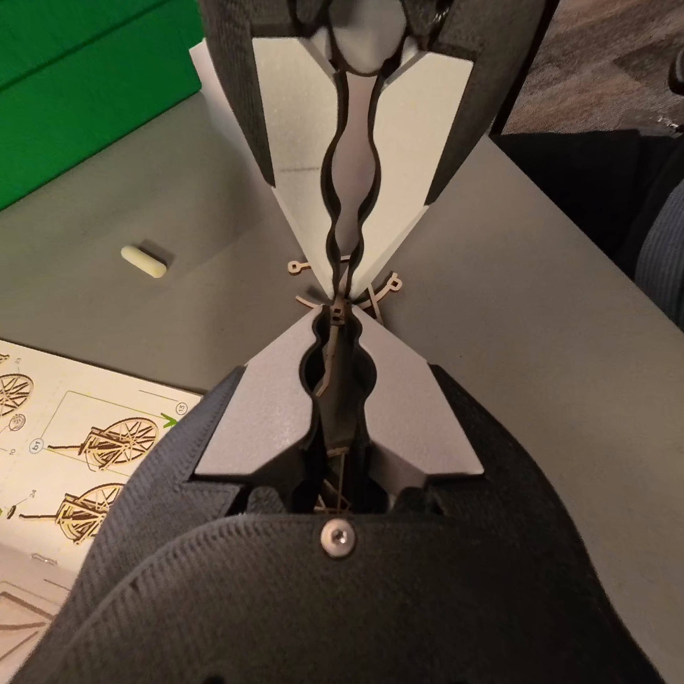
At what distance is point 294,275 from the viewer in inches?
6.71

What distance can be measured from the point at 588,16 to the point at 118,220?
7.016ft

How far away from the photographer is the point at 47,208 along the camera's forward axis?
201 mm

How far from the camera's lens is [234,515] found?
59 millimetres

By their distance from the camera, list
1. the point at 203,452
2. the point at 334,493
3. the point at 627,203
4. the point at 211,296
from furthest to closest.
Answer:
the point at 627,203 > the point at 211,296 > the point at 334,493 > the point at 203,452

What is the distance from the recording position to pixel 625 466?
127mm

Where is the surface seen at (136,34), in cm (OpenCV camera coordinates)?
(-12.9, -19.3, 18.1)

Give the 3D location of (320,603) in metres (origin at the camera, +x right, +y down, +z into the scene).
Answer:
(-0.003, 0.039, 0.043)

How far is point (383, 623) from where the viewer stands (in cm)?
4.1

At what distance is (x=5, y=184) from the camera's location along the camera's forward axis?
193mm

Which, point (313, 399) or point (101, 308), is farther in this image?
point (101, 308)

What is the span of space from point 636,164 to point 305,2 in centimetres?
35.6

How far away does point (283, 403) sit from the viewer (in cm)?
8.2

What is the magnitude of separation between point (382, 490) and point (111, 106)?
0.30 meters

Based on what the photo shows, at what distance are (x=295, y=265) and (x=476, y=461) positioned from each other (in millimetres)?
140

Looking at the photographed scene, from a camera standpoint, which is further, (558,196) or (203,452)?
(558,196)

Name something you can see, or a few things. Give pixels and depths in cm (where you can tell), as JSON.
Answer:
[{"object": "wooden wheel-and-shaft assembly", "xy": [328, 357]}, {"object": "green box", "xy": [74, 92], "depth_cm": 18.2}, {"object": "grey table", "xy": [499, 333], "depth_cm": 15.0}, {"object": "small cream peg", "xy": [142, 260], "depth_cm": 17.2}, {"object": "printed instruction sheet", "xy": [74, 425], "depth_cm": 15.1}]

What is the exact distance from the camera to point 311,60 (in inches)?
3.30
